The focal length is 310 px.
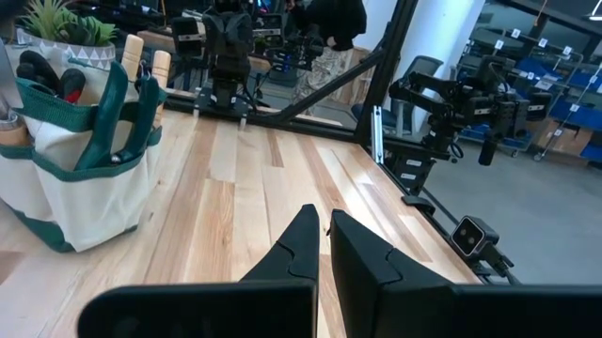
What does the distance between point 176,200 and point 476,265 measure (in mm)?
410

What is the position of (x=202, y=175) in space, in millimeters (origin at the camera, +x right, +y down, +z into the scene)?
(-152, 5, 463)

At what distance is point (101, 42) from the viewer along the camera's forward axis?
0.516 metres

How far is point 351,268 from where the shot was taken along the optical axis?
0.077m

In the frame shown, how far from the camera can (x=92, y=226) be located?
0.876 feet

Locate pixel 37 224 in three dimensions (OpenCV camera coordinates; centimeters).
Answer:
(-24.2, 4.8, 27.4)

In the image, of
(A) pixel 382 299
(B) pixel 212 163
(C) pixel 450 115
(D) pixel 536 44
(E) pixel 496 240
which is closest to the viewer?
(A) pixel 382 299

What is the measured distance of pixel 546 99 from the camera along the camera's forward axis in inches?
31.93

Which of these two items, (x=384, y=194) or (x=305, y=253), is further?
(x=384, y=194)

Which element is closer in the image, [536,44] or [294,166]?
[294,166]

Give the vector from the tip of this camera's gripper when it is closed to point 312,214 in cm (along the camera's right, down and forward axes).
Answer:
(-0.7, -0.5, -1.2)

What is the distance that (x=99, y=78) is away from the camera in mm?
291

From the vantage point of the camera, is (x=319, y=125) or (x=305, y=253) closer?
(x=305, y=253)

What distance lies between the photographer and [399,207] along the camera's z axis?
52.9 centimetres

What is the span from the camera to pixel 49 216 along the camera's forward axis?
0.278m

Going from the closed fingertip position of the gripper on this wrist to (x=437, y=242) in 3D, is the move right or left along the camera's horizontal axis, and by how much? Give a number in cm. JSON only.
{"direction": "right", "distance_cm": 19.1}

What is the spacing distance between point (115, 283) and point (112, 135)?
0.415 feet

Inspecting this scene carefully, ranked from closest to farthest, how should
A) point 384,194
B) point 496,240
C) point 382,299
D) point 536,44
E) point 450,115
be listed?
point 382,299 < point 496,240 < point 384,194 < point 450,115 < point 536,44

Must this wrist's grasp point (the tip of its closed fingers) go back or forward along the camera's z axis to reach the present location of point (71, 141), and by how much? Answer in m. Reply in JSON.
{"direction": "forward", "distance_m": 0.122}

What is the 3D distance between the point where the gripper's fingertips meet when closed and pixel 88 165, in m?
0.226

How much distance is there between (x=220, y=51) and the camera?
56.5 centimetres

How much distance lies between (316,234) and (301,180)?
1.466 ft

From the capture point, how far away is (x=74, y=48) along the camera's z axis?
18.77 inches

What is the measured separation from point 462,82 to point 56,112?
822mm

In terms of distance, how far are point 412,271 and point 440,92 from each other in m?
0.827

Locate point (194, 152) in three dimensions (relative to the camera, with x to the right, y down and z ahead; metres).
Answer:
(-0.186, -0.033, 0.521)

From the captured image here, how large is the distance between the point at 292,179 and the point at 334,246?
1.408ft
